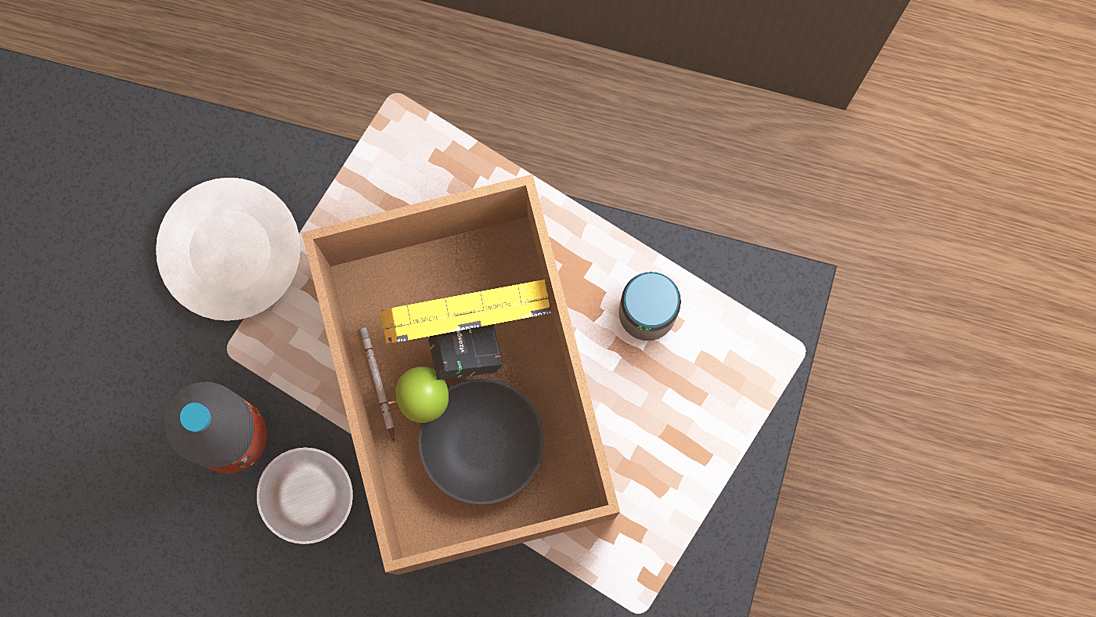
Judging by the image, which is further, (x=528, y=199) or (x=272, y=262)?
(x=272, y=262)

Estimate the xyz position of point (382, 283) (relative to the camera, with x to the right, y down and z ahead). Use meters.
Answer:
(-0.195, -0.029, 2.881)

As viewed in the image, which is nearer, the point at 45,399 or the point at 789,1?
the point at 45,399

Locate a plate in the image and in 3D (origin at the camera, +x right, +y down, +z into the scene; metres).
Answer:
(228, 249), at (-0.377, -0.070, 2.885)

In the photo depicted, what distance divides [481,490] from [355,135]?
3.067 ft

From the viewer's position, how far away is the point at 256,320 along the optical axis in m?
2.88

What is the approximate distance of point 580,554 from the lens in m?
2.85

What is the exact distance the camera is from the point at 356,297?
9.445 feet

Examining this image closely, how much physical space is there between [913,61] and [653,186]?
0.43m

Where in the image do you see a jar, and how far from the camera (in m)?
[649, 305], 2.753 m

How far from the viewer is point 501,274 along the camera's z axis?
288.2cm

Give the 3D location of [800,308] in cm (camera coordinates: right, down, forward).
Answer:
(29.7, 0.0, 288.0)

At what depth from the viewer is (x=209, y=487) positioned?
2856 millimetres

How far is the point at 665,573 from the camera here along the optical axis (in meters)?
2.84

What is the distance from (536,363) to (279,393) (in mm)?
303

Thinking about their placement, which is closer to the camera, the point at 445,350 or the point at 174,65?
the point at 445,350

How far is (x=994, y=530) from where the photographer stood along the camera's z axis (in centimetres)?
354.7

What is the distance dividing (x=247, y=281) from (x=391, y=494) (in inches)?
11.91

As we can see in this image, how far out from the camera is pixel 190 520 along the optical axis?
2.85 metres
